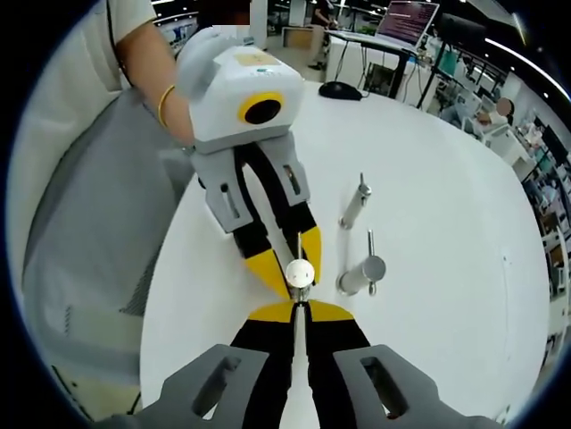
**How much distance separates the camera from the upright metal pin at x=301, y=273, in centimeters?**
12.0

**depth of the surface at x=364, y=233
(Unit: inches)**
8.3

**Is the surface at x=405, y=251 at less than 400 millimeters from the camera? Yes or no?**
Yes

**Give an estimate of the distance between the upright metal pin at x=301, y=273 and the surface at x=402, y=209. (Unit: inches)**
7.5

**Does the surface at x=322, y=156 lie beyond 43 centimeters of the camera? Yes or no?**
No

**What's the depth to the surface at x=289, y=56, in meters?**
3.048

